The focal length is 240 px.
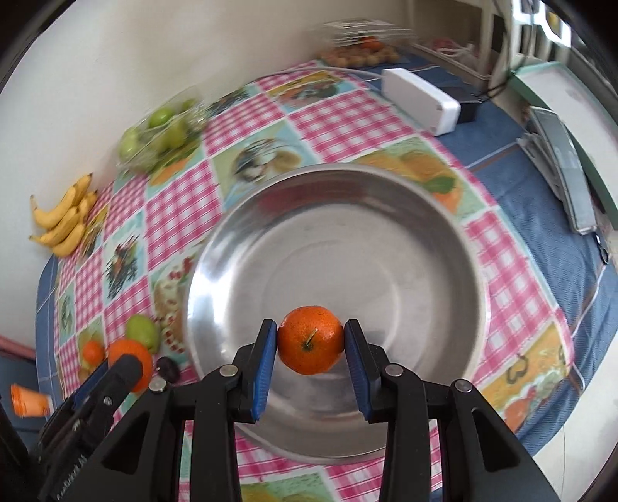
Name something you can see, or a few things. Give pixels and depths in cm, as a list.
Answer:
- steel bowl (348, 232): 20.0 cm
- white box (423, 100): 19.8 cm

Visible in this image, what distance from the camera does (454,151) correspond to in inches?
8.09

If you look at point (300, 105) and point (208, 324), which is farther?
point (300, 105)

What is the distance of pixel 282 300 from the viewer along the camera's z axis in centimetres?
19.4

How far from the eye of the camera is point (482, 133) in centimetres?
20.6

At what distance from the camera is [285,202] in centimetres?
20.9

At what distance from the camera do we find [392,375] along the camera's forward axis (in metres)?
0.074

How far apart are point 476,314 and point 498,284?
5.9 centimetres

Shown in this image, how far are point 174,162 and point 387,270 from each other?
0.345 meters

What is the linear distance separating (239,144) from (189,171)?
0.268 ft

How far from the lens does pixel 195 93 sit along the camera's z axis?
314 millimetres

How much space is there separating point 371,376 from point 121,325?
308 millimetres

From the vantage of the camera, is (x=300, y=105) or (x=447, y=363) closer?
(x=447, y=363)

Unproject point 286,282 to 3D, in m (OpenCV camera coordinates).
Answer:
(-0.018, 0.015, 0.199)

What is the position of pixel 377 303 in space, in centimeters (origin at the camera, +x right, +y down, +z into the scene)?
(5.4, 2.9, 17.6)

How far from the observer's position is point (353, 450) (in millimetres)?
118

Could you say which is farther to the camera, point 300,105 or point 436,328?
point 300,105

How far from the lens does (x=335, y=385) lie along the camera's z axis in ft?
0.532
